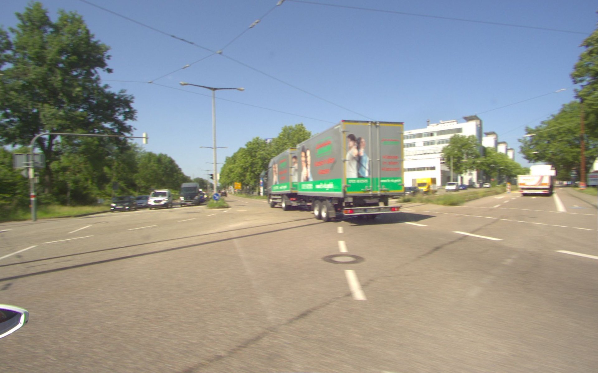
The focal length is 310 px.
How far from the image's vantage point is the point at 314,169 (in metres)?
13.8

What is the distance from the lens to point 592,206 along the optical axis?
18.0m

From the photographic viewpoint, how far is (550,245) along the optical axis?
7344mm

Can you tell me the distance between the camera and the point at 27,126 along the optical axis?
32501 millimetres

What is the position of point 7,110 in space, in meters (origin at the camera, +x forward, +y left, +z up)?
(29.65, 28.35, 7.67)

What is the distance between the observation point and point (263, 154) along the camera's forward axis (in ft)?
208

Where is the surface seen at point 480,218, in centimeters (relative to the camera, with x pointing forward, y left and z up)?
(1298, -769, -110)

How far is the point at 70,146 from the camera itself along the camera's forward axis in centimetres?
2964

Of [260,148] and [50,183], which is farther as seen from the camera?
[260,148]

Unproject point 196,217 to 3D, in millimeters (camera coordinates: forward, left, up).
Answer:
(17171, 5765, -1340)

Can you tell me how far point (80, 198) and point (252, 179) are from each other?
42266 millimetres

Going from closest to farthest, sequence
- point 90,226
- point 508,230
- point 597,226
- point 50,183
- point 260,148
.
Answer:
point 508,230
point 597,226
point 90,226
point 50,183
point 260,148

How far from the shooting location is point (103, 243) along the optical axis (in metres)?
8.74

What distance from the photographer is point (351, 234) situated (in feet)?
31.2

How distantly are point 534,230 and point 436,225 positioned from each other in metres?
2.88

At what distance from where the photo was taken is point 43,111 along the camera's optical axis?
29.9 meters

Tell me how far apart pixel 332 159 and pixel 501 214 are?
9.46 metres

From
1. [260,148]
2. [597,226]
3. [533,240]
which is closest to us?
[533,240]

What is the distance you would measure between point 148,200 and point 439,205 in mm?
30740

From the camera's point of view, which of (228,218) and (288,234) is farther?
(228,218)

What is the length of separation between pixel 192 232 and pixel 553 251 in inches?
399

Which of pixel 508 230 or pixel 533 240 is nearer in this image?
pixel 533 240

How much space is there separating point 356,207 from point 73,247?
10.4 m
